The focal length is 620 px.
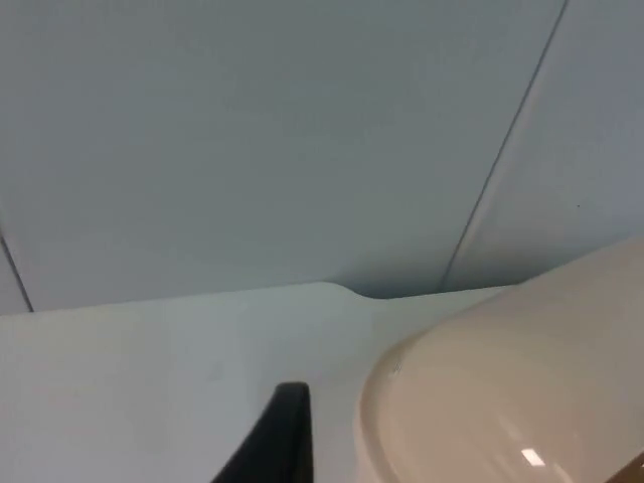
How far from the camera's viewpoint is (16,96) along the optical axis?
1.257ft

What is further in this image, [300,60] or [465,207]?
[465,207]

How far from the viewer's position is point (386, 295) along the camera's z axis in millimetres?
658

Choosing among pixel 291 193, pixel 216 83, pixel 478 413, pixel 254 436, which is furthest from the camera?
pixel 291 193

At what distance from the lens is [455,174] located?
1.760 feet

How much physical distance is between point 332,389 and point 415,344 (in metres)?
0.190

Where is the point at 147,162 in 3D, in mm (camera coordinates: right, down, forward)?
(-128, -65, 446)

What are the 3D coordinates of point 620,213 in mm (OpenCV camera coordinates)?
(298, -39, 630)

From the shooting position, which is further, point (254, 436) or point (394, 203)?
point (394, 203)

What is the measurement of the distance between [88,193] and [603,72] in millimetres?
401

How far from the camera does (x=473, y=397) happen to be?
297mm

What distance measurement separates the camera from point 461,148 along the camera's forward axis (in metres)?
0.513

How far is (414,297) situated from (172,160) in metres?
0.278

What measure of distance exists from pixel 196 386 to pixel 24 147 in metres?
0.227

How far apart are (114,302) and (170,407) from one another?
0.119m

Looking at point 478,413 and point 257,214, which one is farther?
point 257,214

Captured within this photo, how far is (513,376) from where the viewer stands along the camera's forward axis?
28.5 cm

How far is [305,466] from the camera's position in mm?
97

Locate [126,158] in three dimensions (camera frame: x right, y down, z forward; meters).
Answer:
(-0.141, -0.066, 0.438)

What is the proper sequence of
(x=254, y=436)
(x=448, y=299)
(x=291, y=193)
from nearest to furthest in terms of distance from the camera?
(x=254, y=436) → (x=291, y=193) → (x=448, y=299)

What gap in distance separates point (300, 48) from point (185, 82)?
0.078m

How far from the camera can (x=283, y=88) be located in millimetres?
425

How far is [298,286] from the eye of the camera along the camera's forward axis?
0.598 m
